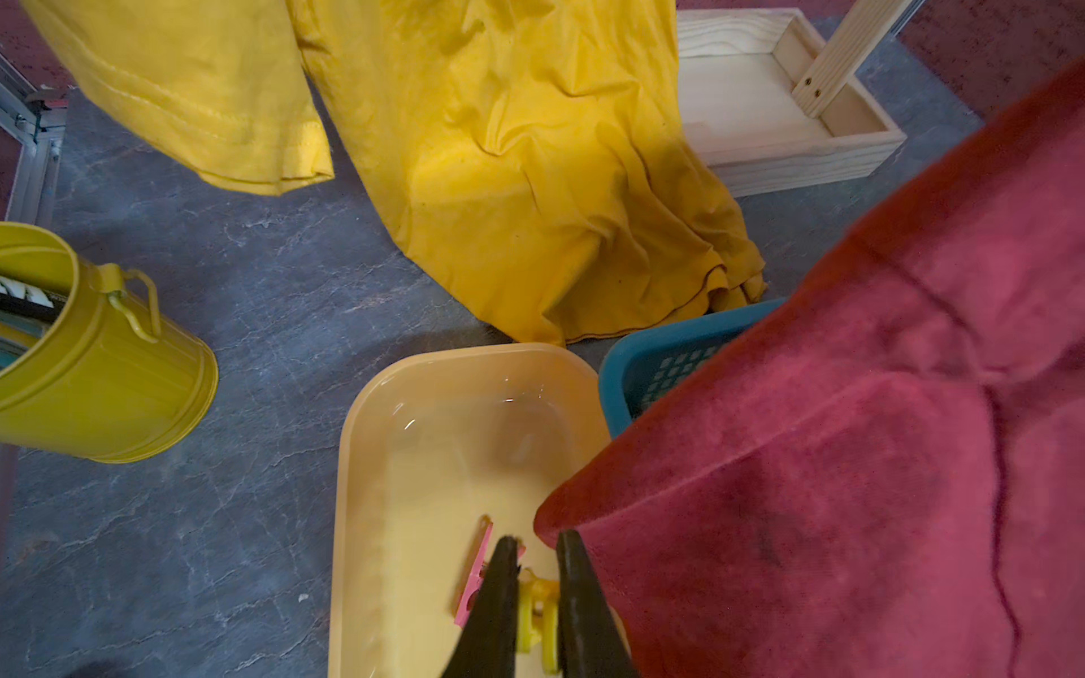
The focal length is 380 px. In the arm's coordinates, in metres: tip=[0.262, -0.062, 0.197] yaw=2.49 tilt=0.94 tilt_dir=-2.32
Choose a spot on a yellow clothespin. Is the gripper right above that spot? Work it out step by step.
Yellow clothespin: pixel (537, 613)
Spot straight below the gripper: (505, 545)
Gap right in the image ≈ -0.002 m
Gap up in the image ≈ -0.010 m
Image right, in the arm's axes = (cos(yaw), sin(yaw)) = (cos(2.49), sin(2.49)) = (-0.795, 0.606)
Image up, in the arm's axes = (-sin(yaw), cos(yaw)) = (-0.606, -0.795)
Move = gap right × image right + gap up × image up = -0.002 × (-0.795, 0.606) + (-0.010) × (-0.606, -0.795) = (0.008, 0.007) m
Target = tip + move = (0.262, -0.062) + (0.008, 0.007) = (0.270, -0.055) m
Length of the move = √(0.008² + 0.007²) = 0.011 m
Lined up (within 0.02 m)? 0.011 < 0.02, so yes
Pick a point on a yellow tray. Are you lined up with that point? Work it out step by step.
Yellow tray: pixel (376, 470)
Spot straight below the gripper: (505, 545)
Gap right in the image ≈ -0.086 m
Gap up in the image ≈ 0.042 m
Image right, in the arm's axes = (cos(yaw), sin(yaw)) = (cos(2.49), sin(2.49)) = (-0.795, 0.606)
Image up, in the arm's axes = (-sin(yaw), cos(yaw)) = (-0.606, -0.795)
Move = gap right × image right + gap up × image up = -0.086 × (-0.795, 0.606) + 0.042 × (-0.606, -0.795) = (0.043, -0.086) m
Target = tip + move = (0.262, -0.062) + (0.043, -0.086) = (0.305, -0.148) m
Length of the move = √(0.043² + (-0.086)²) = 0.096 m
Lined up (within 0.02 m)? 0.096 ≥ 0.02, so no
